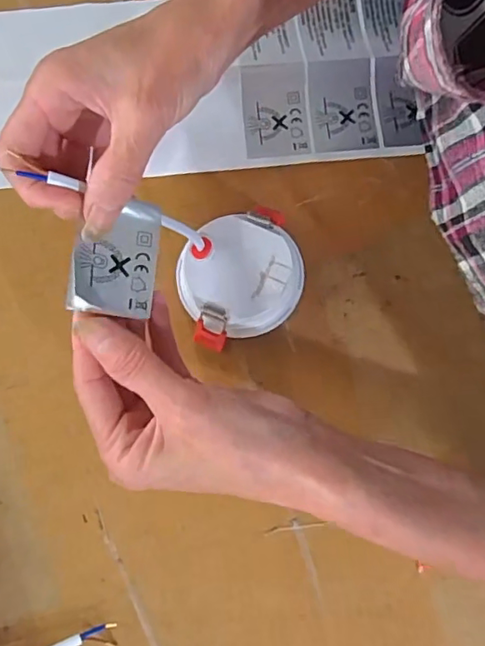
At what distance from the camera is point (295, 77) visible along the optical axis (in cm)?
33.2

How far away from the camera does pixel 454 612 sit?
318 mm

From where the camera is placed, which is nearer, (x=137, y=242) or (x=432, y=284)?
(x=137, y=242)

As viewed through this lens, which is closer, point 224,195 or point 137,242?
point 137,242

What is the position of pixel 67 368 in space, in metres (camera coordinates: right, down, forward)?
(-0.104, 0.026, 0.311)

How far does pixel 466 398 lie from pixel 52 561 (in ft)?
0.827

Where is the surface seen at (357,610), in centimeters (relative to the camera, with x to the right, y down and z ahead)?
(5.8, 15.1, 31.4)

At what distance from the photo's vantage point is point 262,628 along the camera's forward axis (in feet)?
1.019

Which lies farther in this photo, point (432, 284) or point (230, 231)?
point (432, 284)

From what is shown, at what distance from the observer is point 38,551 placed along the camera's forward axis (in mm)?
299

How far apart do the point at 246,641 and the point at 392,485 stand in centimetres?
13.2

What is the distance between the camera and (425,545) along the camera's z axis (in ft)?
0.812

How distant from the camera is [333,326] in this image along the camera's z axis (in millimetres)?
327

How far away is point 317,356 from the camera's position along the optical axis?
0.326m

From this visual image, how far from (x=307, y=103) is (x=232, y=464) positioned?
229 mm

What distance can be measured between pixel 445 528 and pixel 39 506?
0.205m

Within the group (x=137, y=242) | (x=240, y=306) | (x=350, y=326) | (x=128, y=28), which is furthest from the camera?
(x=350, y=326)

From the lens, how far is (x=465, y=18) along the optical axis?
21.9cm

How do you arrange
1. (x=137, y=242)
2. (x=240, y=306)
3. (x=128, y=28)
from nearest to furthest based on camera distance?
(x=128, y=28)
(x=137, y=242)
(x=240, y=306)

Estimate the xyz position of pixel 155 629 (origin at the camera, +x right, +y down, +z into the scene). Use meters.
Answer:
(-0.049, 0.165, 0.306)

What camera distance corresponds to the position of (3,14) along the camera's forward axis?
0.322 m

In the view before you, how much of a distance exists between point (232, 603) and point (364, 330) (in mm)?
168

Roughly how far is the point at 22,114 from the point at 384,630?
319 millimetres
